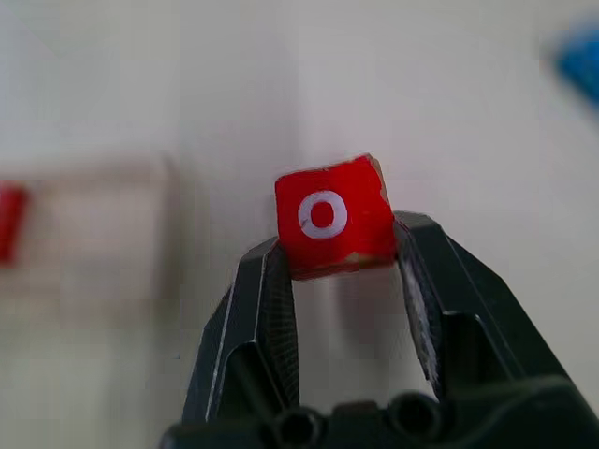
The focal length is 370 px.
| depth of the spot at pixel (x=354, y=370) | 9.1 cm |
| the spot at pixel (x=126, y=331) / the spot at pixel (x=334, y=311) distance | 6.0 cm |
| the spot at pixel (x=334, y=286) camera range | 10.1 cm |
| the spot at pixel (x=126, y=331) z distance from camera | 10.5 cm |
